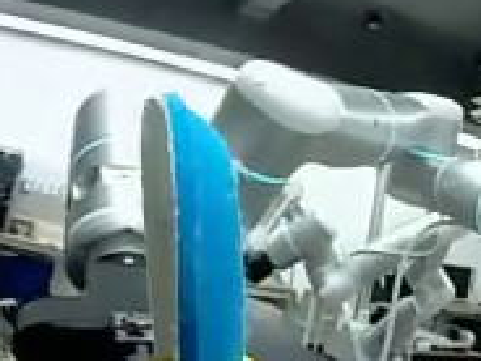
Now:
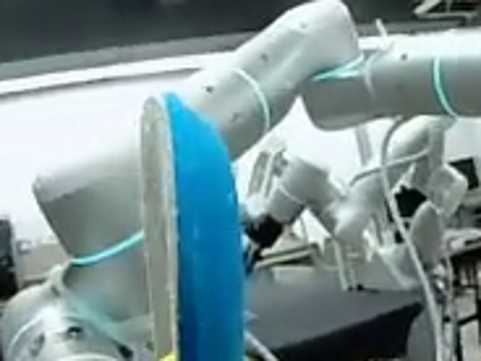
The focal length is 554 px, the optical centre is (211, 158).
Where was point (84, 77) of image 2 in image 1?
[145, 54]
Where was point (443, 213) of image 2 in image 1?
[422, 312]
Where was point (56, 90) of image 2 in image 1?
[111, 55]
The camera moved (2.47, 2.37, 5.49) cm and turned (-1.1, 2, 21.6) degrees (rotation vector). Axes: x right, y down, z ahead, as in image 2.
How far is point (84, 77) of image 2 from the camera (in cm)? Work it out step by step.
Match in image 1: (145, 54)
Lens distortion: small
Without the rotation = (145, 54) rotated by (1.1, -2, -21.6) degrees = (89, 78)
Parallax in x = 89 − 84 = 5 px, too small to triangulate
Depth ≈ 480.3 cm
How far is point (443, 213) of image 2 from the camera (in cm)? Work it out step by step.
Match in image 1: (422, 312)
Lens distortion: too large to triangulate
Depth ≈ 164.8 cm
